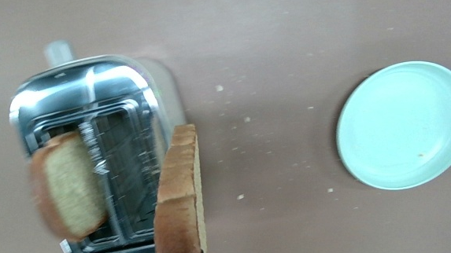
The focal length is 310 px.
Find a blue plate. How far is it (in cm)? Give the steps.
Pixel: (393, 126)
Endpoints: (393, 65), (393, 189)
Span in the image = 189 - 65 = 124 px
Physical span: about 19.6 cm
Depth = focal length * physical span / span in the image = 310 * 19.6 / 124 = 49.0 cm
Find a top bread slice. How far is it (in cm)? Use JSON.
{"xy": [179, 221], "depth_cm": 11.9}
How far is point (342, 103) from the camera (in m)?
0.47
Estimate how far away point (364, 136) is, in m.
0.48
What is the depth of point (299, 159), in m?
0.50
